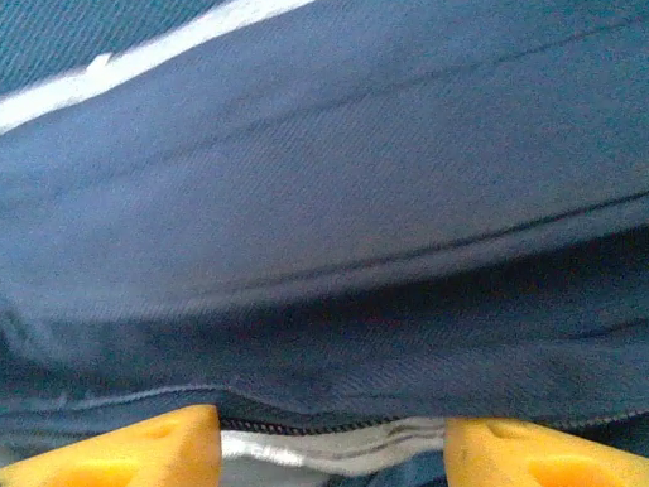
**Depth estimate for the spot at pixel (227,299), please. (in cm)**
10.2 cm

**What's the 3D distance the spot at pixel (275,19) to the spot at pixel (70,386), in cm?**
9.7 cm

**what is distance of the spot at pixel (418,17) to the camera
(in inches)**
3.4 in

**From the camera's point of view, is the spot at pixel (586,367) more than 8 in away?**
No

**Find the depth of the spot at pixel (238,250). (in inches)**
3.9 in

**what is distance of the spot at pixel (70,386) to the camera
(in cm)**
12.0 cm

